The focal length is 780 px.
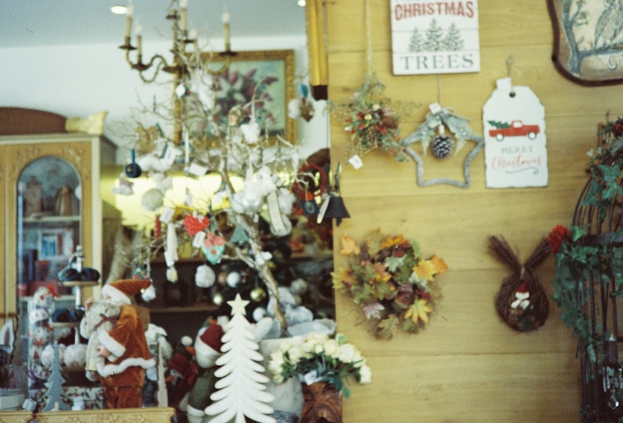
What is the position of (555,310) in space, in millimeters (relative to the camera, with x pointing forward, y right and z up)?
(2993, 937, -381)

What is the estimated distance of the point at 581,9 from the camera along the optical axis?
306 cm

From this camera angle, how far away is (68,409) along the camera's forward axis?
9.57ft

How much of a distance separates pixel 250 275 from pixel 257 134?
1233 mm

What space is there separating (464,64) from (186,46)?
1.51m

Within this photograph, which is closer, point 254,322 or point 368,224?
point 368,224

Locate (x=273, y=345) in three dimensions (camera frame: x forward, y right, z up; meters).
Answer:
(2.99, -0.14, -0.51)

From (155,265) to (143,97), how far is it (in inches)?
45.2

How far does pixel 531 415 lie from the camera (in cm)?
296

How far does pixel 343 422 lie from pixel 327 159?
1.17 metres

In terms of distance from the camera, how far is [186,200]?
10.8 feet

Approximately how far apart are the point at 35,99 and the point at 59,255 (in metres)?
1.13

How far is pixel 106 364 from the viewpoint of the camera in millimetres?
2846

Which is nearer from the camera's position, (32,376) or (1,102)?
(32,376)

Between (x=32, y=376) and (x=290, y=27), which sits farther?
(x=290, y=27)

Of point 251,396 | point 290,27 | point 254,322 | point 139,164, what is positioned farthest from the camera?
point 290,27

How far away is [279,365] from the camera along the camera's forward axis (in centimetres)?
287

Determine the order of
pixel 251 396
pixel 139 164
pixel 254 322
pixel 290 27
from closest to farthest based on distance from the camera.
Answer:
pixel 251 396 → pixel 139 164 → pixel 254 322 → pixel 290 27

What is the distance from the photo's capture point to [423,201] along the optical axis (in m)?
3.06

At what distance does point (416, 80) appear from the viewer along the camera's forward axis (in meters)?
3.09

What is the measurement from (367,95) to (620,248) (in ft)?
3.55

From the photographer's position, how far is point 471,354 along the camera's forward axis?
3.00 meters

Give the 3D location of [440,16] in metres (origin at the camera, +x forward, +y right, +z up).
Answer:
(3.09, 0.51, 0.77)
